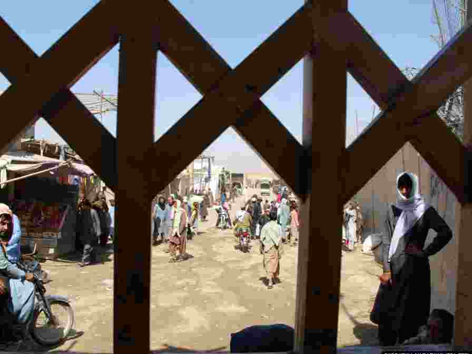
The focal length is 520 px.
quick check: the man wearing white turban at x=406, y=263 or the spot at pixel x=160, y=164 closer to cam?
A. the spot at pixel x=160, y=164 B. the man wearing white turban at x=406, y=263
A.
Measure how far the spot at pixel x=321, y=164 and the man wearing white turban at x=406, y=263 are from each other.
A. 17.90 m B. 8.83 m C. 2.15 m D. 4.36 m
C.
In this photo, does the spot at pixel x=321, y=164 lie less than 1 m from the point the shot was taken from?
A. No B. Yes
A.
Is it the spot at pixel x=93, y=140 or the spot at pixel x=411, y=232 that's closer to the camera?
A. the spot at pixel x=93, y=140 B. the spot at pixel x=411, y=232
A.
